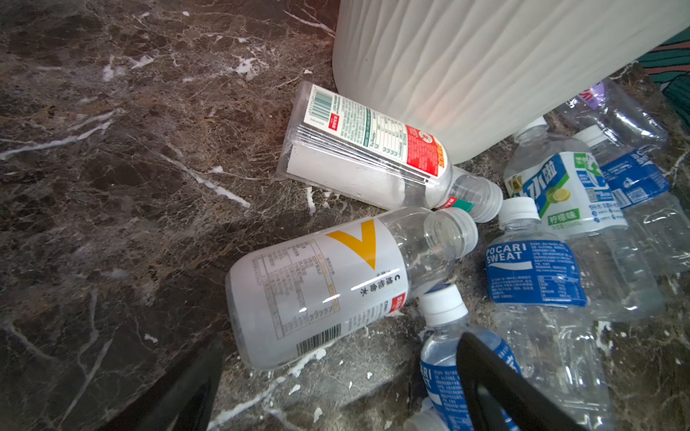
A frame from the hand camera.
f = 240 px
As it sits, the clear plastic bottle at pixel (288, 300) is 71 mm tall.
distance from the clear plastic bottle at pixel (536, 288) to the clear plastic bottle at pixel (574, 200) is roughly 93 mm
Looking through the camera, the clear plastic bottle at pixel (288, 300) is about 128 mm away.
